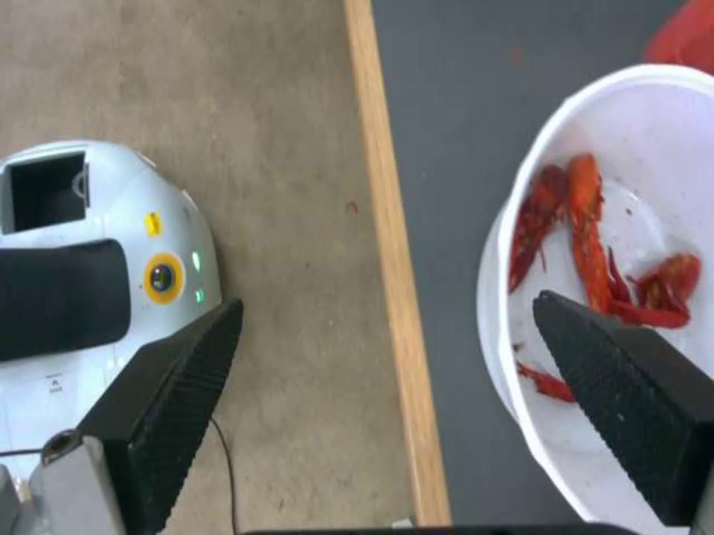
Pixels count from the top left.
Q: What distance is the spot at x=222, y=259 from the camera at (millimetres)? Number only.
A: 1046
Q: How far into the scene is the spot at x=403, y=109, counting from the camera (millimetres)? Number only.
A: 319
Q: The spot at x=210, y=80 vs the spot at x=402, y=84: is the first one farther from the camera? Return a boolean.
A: true
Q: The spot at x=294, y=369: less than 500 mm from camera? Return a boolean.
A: false
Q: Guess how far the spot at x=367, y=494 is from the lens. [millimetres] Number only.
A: 1029
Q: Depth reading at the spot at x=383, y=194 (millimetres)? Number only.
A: 312
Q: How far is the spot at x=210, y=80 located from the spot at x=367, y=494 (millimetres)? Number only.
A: 1020
